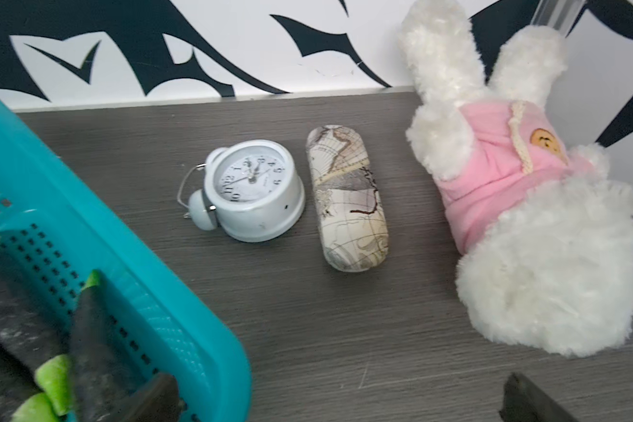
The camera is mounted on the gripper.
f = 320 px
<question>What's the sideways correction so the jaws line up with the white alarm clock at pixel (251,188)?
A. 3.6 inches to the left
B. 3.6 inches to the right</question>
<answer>A.</answer>
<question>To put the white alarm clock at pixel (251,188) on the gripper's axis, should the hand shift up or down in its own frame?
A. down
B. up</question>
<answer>A.</answer>
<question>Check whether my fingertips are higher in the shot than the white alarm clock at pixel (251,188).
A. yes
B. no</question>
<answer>B.</answer>
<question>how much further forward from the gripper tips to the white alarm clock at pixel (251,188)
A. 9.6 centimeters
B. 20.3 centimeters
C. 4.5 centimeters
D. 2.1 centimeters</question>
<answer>B.</answer>
